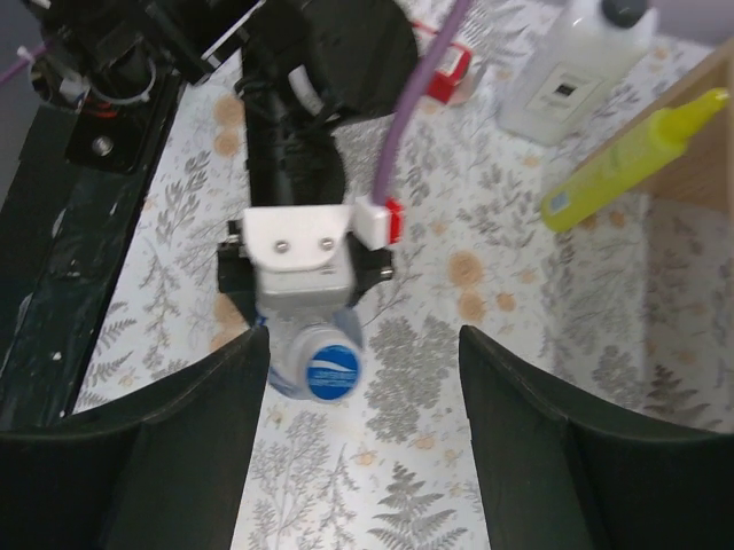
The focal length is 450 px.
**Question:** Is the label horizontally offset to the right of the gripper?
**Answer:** yes

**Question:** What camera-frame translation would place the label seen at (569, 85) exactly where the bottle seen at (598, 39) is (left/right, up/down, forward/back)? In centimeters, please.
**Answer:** right: 0.1cm / up: 1.6cm / back: 5.3cm

